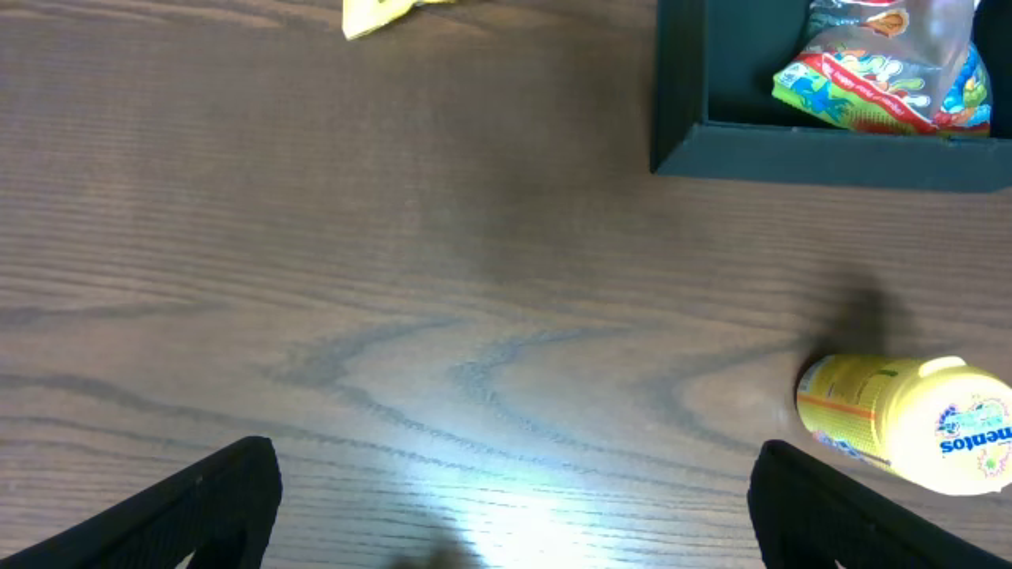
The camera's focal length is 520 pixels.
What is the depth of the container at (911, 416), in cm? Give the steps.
Physical size: about 5.1 cm
Edge pixels: (904, 359), (904, 478)
Apparent size = 478 - 359 = 119 px
Distance = focal length * physical size / apparent size = 520 * 5.1 / 119 = 22.3 cm
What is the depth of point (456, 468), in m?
0.303
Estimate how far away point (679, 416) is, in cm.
30.3
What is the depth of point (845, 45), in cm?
27.4
